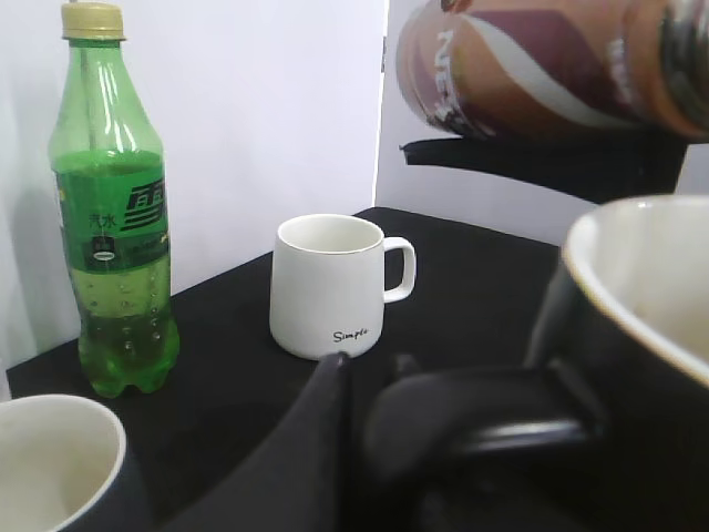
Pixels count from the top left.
[request] Who's farther from the camera here, the point at (80, 384) or the point at (489, 321)?
[reply] The point at (489, 321).
[request] At what distance from the camera does the point at (174, 350) appear?
[reply] Approximately 15.0 inches.
[request] Give the depth of the point at (320, 233) relative to the camera.
[reply] Approximately 17.8 inches.
[request] Which object lies further away from the lens, the point at (139, 83) or the point at (90, 439)?
[reply] The point at (139, 83).
[request] Tell me the distance between the camera and the point at (17, 394).
[reply] Approximately 14.0 inches.
[request] In three-dimensional space, how far apart are the point at (320, 233) and the point at (174, 350)?
[reply] Approximately 5.8 inches.
